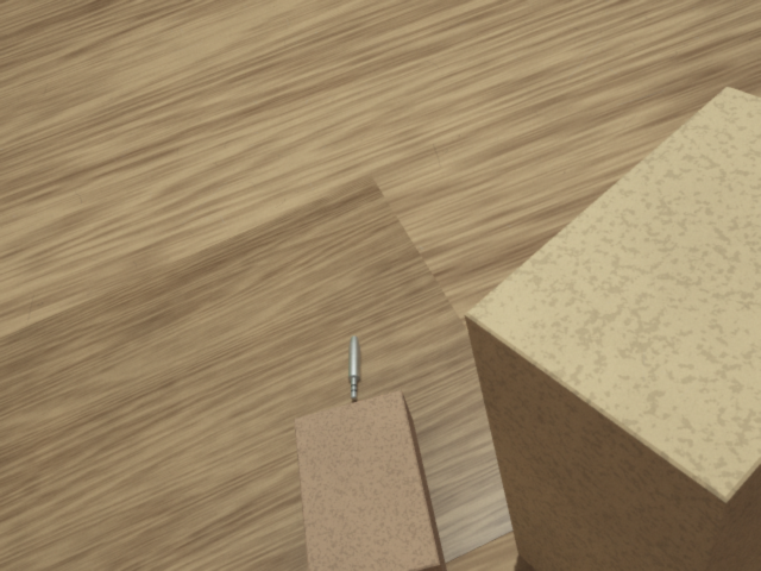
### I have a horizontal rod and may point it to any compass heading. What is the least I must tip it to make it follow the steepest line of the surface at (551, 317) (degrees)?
~0 deg

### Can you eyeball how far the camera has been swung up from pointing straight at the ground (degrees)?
~42 deg

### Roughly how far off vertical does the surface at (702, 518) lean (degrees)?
~0 deg

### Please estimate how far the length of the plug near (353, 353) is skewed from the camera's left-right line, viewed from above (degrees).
~89 deg

